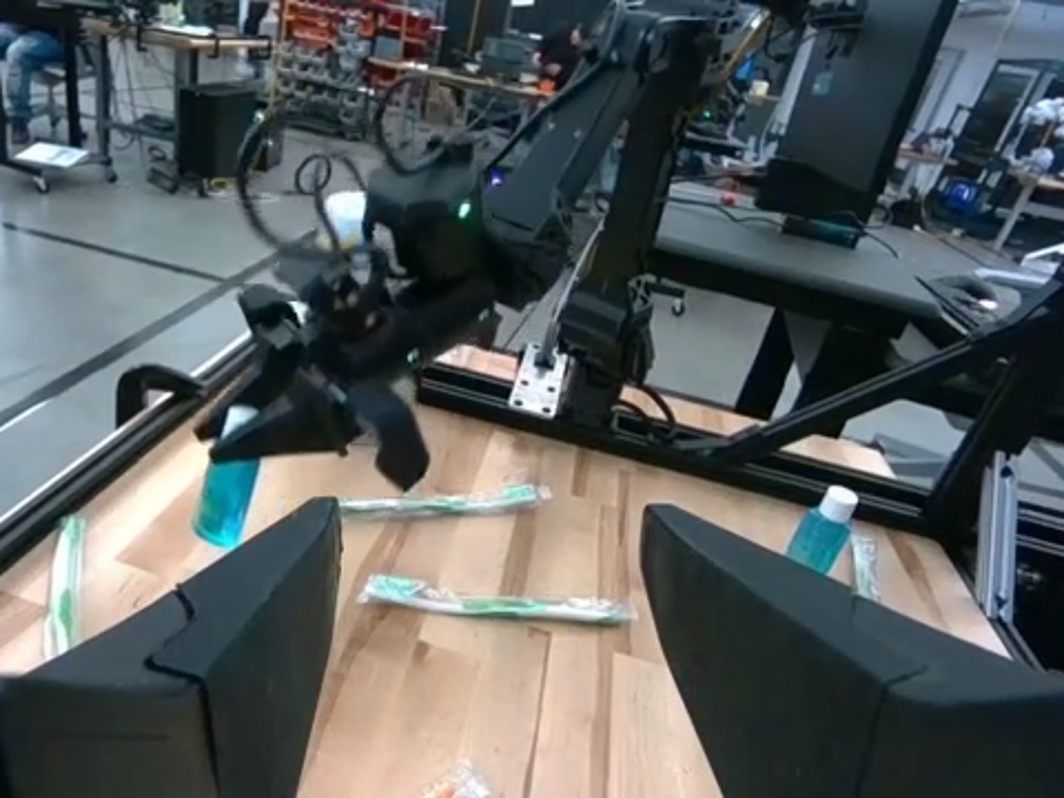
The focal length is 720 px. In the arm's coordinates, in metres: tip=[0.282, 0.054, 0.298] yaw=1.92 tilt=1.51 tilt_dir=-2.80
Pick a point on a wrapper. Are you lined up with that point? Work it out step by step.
Wrapper: at (389, 588)
Where the gripper would land if lowered vertically: below the picture
Error right in the picture ≈ 0.007 m
Error up in the picture ≈ 0.325 m
Picture right, in the arm's axes = (cos(yaw), sin(yaw)) = (cos(1.92), sin(1.92)) = (-0.342, 0.940)
Picture up, in the arm's axes = (-sin(yaw), cos(yaw)) = (-0.940, -0.342)
Move = error right × picture right + error up × picture up = 0.007 × (-0.342, 0.940) + 0.325 × (-0.940, -0.342) = (-0.308, -0.105) m
New position = tip + move = (0.282, 0.054) + (-0.308, -0.105) = (-0.026, -0.051) m
Distance to move = √((-0.308)² + (-0.105)²) = 0.325 m
Lined up (within 0.02 m)? 0.325 ≥ 0.02, so no
